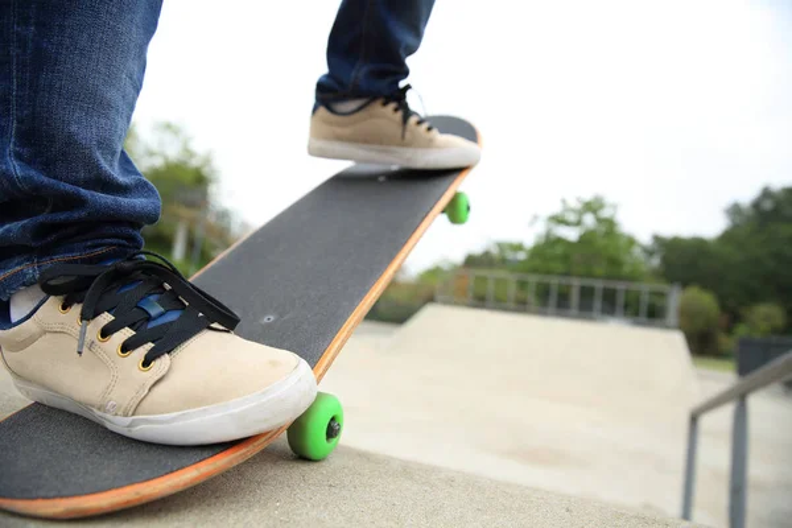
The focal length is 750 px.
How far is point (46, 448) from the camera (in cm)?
66.0
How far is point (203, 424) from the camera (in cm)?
64.7
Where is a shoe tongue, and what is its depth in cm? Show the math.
Location: (152, 308)
Opposite edges: (110, 263), (172, 321)
Apparent span = sqrt((172 - 110)^2 + (321 - 263)^2) = 85 px
Actual span: about 7.8 cm
Depth = focal length * actual span / apparent span = 750 * 7.8 / 85 = 68.8 cm
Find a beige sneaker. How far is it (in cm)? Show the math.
Location: (387, 136)
Opposite edges: (310, 124), (479, 151)
Apparent span = sqrt((479 - 310)^2 + (151 - 124)^2) = 171 px
Actual span: about 26.7 cm
Depth = focal length * actual span / apparent span = 750 * 26.7 / 171 = 117.1 cm
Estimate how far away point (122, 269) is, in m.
0.685
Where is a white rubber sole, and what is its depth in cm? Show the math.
Location: (203, 417)
Opposite edges: (27, 396), (312, 401)
Apparent span = sqrt((312 - 27)^2 + (401 - 396)^2) = 285 px
Actual span: about 24.8 cm
Depth = focal length * actual span / apparent span = 750 * 24.8 / 285 = 65.3 cm
